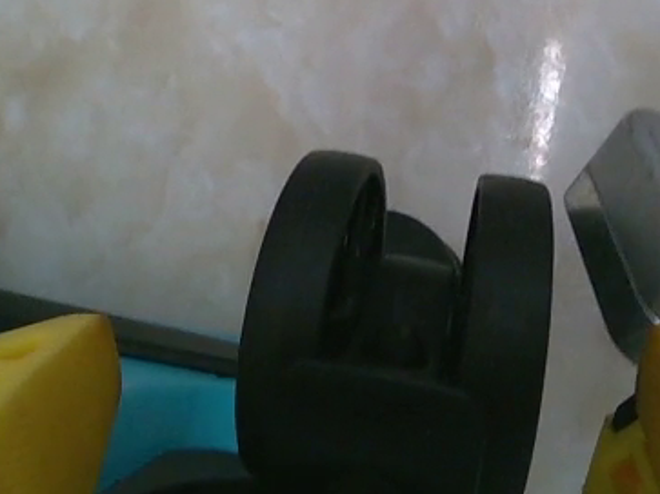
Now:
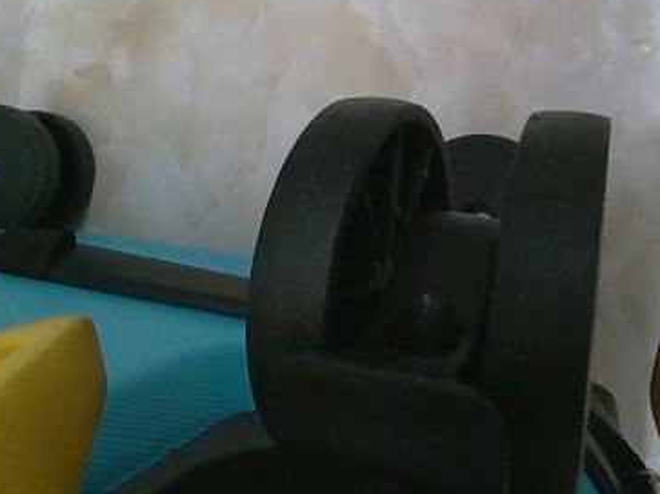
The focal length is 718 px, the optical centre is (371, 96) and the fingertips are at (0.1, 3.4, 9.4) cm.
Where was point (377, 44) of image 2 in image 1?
[284, 118]
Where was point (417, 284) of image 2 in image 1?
[386, 311]
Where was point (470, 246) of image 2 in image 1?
[426, 283]
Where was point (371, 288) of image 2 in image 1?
[341, 316]
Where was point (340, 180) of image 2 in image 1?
[333, 215]
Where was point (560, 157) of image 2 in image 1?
[518, 208]
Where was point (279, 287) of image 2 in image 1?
[277, 305]
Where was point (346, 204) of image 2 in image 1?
[340, 236]
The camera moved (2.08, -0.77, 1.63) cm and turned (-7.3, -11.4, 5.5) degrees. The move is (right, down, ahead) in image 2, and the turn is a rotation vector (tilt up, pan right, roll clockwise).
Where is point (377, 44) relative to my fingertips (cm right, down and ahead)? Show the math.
In image 1: (284, 118)
Lens distortion: small
Without the rotation = (284, 118) rotated by (7.3, 11.4, -5.5) degrees = (425, 28)
Shift in x = 425 - 377 = 48 px
Pixels from centre = 425 - 371 = 54 px
Depth = (focal length * move right - pixels from centre * move ahead) / shift = (718 * 2.08 - 54 * 1.63) / 48 = (1493.44 - 88.02) / 48 = 1405.42 / 48 = 29.3 cm
Right of the camera = (x - centre x) * depth / focal length = (377 - 371) * 29.3 / 718 = 0.2 cm
Down from the camera = (y - centre y) * depth / focal length = (44 - 96) * 29.3 / 718 = -2.1 cm
Offset = (right, down, depth) - fingertips = (0.2, -2.1, 29.3) - (0.1, 3.4, 9.4) = (0.1, -5.5, 19.9) cm
If I closed now, would that point be between the fingertips? no
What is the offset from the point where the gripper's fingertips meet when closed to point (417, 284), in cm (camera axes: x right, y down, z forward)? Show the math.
In image 1: (386, 311)
Lens distortion: small
Without the rotation = (386, 311) rotated by (7.3, 11.4, -5.5) degrees = (545, 209)
Shift in x = 545 - 417 = 128 px
Pixels from centre = 545 - 371 = 174 px
Depth = (focal length * move right - pixels from centre * move ahead) / shift = (718 * 2.08 - 174 * 1.63) / 128 = (1493.44 - 283.62) / 128 = 1209.82 / 128 = 9.5 cm
Right of the camera = (x - centre x) * depth / focal length = (417 - 371) * 9.5 / 718 = 0.6 cm
Down from the camera = (y - centre y) * depth / focal length = (284 - 96) * 9.5 / 718 = 2.5 cm
Offset = (right, down, depth) - fingertips = (0.6, 2.5, 9.5) - (0.1, 3.4, 9.4) = (0.5, -0.9, 0.1) cm
If I closed now, would that point be between the fingertips? yes
